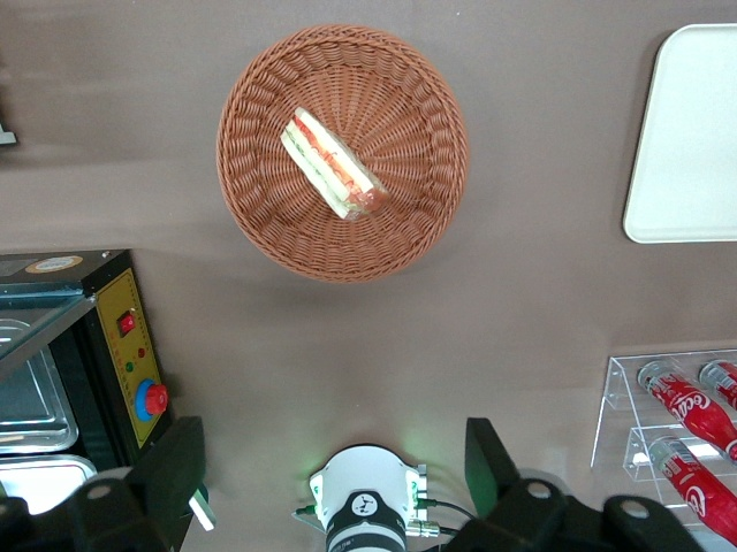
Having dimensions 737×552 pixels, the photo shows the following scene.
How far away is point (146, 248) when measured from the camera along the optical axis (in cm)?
60.9

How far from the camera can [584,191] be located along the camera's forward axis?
0.596 meters

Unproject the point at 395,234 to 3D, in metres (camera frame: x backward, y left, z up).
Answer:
(-0.587, -0.031, 0.063)

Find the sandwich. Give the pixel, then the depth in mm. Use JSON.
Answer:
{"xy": [334, 167], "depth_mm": 476}

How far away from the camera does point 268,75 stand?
1.624ft

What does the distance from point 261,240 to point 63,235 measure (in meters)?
0.283

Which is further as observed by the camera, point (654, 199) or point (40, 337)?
point (654, 199)

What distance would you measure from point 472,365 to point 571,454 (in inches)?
10.45

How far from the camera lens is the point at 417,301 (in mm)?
650

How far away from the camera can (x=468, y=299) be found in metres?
0.652

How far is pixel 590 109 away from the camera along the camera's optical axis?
21.91 inches

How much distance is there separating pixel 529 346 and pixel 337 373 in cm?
29.7

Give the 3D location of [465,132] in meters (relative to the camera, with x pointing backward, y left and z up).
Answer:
(-0.510, -0.108, 0.171)

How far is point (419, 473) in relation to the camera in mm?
765

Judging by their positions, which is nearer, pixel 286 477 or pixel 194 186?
pixel 194 186

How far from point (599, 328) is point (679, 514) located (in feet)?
1.321

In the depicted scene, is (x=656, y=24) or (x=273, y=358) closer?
(x=656, y=24)

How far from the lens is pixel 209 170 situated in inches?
22.52

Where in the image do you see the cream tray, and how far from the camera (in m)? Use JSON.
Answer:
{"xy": [692, 138], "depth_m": 0.570}

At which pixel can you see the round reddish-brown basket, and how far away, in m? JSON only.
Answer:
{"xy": [265, 138], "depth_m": 0.547}
